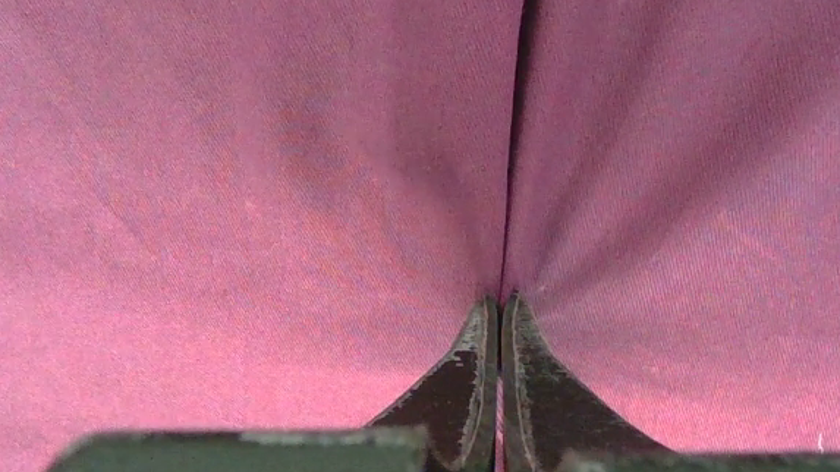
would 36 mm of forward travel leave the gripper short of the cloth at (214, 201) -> No
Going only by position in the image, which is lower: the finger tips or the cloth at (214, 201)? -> The finger tips
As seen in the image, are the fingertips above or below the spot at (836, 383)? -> Above
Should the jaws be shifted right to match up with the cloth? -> No
